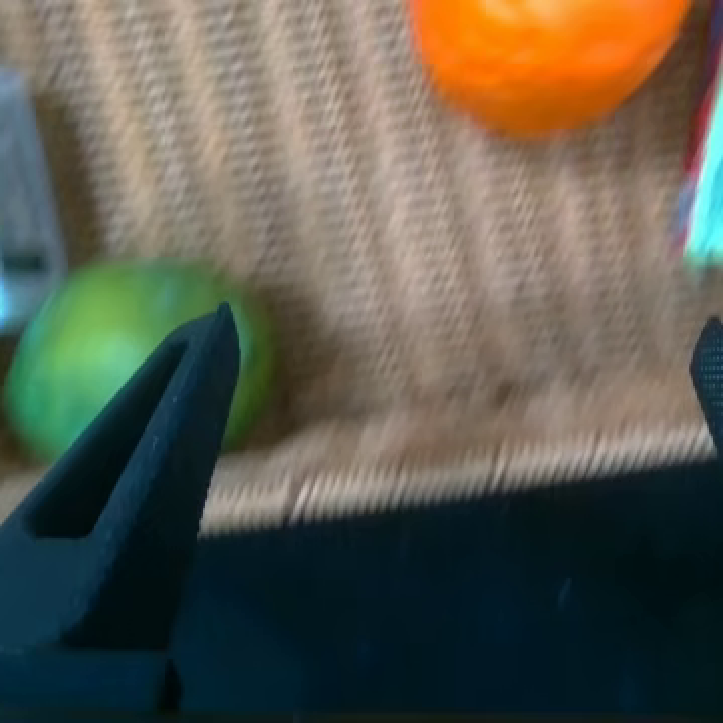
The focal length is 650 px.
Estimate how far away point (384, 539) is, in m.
0.245
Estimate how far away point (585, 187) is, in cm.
21.9
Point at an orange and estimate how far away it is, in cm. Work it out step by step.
Pixel: (539, 63)
Opposite edges: (428, 68), (653, 68)
Size in pixels = 653 - 428 = 225 px
Real size ≈ 5.7 cm
Depth = focal length * real size / size in pixels = 650 * 5.7 / 225 = 16.5 cm
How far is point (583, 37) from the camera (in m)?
0.148
